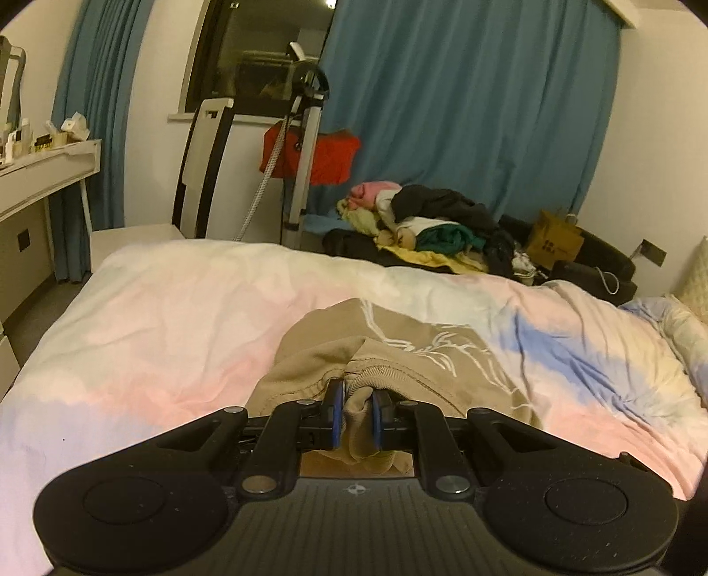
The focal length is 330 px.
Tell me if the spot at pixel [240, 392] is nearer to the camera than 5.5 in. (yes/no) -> No.
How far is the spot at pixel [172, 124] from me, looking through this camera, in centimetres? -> 130.1 cm.
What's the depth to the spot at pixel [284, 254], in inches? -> 21.7 in.
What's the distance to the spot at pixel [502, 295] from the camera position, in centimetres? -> 61.9 cm.
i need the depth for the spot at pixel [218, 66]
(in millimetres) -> 1280 mm.
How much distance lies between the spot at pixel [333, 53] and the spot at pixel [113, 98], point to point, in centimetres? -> 111.2 cm.
